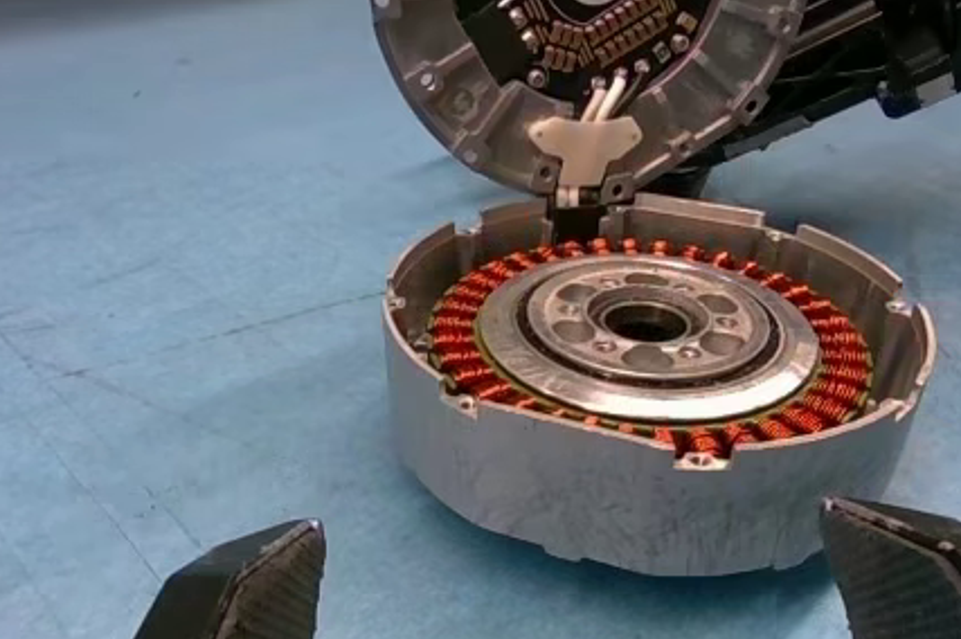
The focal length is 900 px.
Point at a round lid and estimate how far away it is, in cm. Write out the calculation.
Position in the image: (581, 30)
Opposite edges: (379, 37), (793, 37)
Size in pixels = 793 - 379 = 414 px
Physical size: about 7.9 cm
Depth = focal length * physical size / size in pixels = 900 * 7.9 / 414 = 17.2 cm
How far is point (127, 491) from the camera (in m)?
0.155
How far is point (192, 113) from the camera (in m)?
0.310
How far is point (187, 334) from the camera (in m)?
0.196
